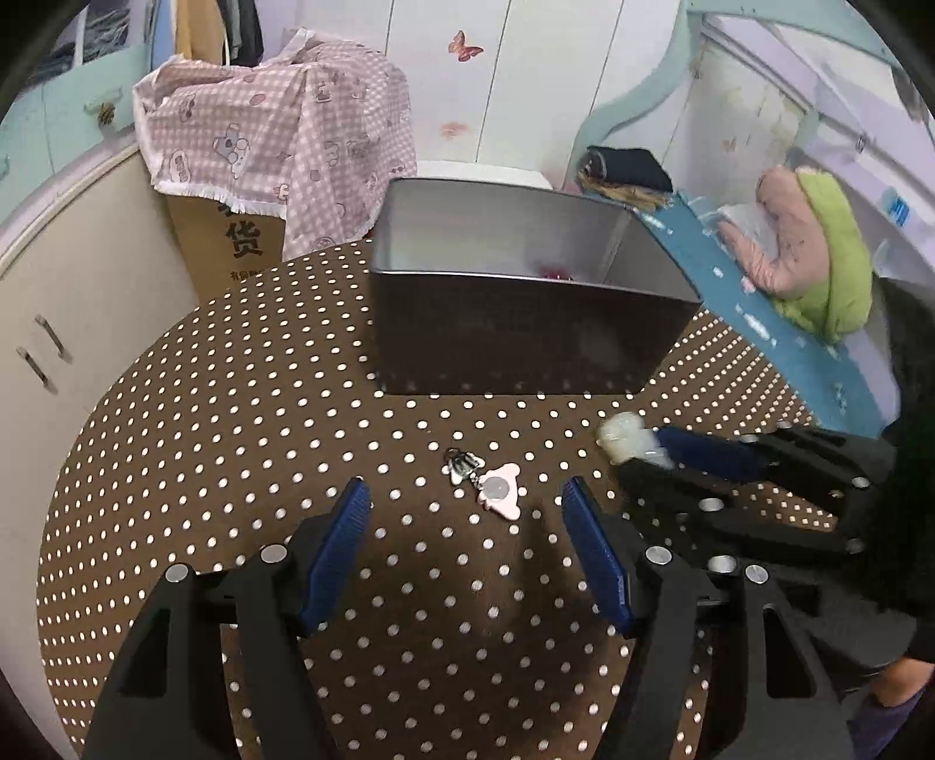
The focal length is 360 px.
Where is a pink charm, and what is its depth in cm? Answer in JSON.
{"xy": [498, 491], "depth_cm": 13.9}
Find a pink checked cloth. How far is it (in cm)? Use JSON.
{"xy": [303, 138], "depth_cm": 48.7}
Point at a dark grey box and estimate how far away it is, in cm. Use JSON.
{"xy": [475, 310], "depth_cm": 13.0}
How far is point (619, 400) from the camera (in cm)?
18.3
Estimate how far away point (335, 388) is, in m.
0.165
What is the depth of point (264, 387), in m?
0.160
